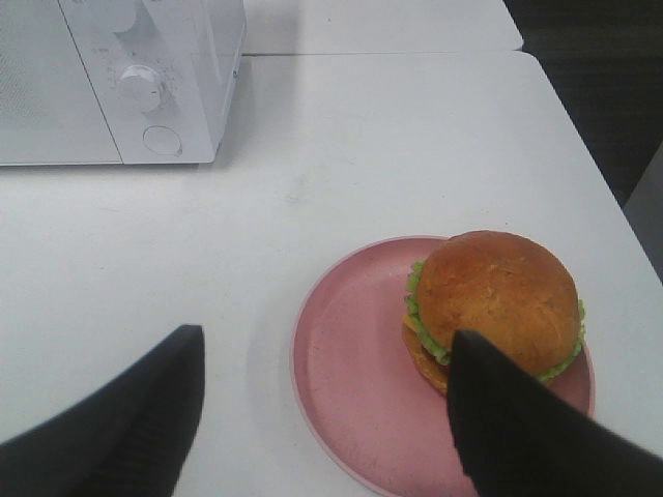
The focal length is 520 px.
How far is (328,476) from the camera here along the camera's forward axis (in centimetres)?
33.5

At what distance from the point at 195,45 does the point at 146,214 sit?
6.50 inches

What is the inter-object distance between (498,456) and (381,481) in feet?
0.872

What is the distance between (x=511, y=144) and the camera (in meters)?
0.565

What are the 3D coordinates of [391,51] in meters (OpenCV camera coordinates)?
(0.081, -0.242, 0.706)

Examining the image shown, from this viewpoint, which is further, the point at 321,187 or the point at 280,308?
the point at 321,187

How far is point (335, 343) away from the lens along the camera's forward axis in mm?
400

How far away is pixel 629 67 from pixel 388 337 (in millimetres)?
2043

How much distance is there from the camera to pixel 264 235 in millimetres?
480

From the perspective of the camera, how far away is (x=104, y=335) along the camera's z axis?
1.346 ft

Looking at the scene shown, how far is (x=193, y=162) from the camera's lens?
1.733 feet

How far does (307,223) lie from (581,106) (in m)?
1.658

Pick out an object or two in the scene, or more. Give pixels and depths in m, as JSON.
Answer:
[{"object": "burger", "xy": [494, 298], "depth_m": 0.311}]

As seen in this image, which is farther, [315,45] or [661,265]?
[661,265]

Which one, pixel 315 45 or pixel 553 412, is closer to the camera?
pixel 553 412

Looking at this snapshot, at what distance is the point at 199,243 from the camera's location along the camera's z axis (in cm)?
47.4

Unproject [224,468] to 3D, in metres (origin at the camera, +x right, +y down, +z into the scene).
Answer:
(-0.070, 0.156, 0.340)

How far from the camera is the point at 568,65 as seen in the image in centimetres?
199.7
